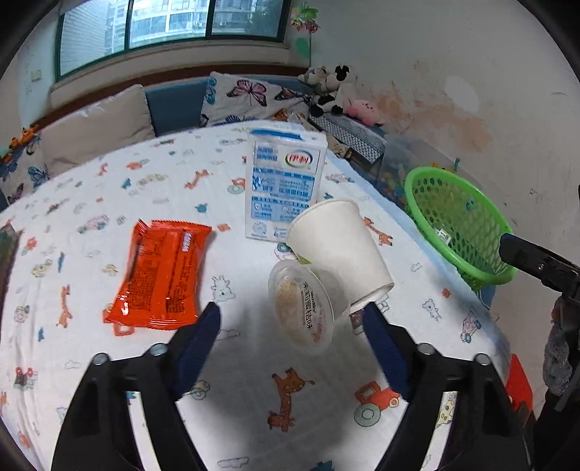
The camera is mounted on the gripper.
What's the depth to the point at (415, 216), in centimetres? 27.5 cm
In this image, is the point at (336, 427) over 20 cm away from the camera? no
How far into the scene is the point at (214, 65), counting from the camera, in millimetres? 994 mm
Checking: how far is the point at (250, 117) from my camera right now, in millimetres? 957 mm
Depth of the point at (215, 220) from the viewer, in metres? 0.238 m
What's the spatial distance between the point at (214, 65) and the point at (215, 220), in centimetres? 139.1 cm
